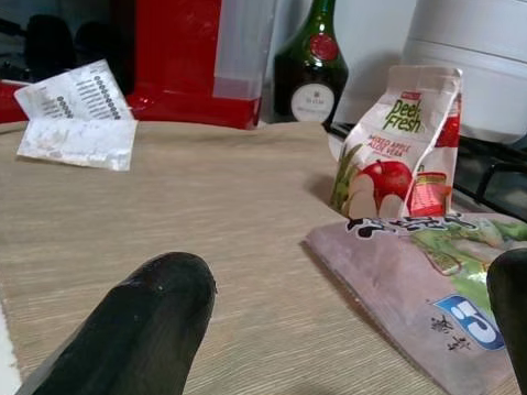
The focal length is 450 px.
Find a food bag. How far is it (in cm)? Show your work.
Pixel: (399, 153)
Endpoints: (348, 137), (456, 149)
Size in the image = √((456 - 348)² + (149 - 137)²) = 109 px
True size ≈ 7.6 cm
Depth = focal length · true size / size in the image = 450 · 7.6 / 109 = 31.4 cm
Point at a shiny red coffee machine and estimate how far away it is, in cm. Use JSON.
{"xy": [191, 32], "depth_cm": 36.8}
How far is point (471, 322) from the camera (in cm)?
20.0
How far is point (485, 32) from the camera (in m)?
0.488
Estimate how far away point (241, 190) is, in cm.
33.0
